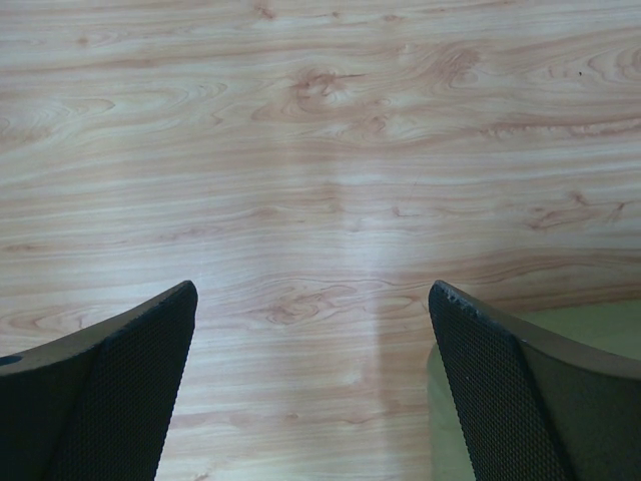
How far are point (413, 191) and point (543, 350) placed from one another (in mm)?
262

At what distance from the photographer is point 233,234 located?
13.20 inches

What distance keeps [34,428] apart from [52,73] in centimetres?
34.3

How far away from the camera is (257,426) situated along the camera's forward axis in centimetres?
36.1

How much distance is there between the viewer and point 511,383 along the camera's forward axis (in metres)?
0.089

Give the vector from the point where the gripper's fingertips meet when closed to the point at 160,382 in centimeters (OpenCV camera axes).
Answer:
(-4.5, 2.2, -3.5)

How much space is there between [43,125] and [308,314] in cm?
27.4

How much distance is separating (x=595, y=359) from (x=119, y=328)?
0.349 ft

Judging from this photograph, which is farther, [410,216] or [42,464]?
[410,216]

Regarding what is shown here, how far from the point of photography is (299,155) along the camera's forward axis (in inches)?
12.87

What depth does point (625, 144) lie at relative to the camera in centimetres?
33.1

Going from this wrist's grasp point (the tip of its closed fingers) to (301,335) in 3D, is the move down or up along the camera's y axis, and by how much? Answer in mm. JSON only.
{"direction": "down", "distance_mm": 66}

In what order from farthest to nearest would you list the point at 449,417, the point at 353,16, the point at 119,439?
the point at 353,16 → the point at 449,417 → the point at 119,439

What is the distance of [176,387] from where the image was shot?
0.128m

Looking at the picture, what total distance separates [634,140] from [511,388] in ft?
1.161

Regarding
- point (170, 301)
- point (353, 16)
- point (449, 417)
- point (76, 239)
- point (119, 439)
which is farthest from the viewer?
point (76, 239)

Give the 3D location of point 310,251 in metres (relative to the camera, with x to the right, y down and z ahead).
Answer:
(-0.004, 0.011, 0.339)

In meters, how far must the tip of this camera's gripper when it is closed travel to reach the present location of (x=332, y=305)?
0.201

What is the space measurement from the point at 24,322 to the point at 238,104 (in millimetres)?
271

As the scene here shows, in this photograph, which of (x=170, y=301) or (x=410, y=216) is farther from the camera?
(x=410, y=216)

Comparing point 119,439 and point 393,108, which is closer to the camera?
point 119,439

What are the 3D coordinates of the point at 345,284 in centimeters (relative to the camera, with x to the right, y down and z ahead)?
(2.6, 4.0, 34.4)

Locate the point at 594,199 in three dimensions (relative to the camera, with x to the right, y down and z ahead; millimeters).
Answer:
(245, -34, 337)

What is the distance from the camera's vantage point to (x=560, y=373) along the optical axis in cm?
7.1

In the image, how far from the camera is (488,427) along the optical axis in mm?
101

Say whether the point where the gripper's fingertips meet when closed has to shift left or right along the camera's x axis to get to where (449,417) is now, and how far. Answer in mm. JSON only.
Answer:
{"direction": "right", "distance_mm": 97}

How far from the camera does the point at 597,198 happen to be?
337 mm
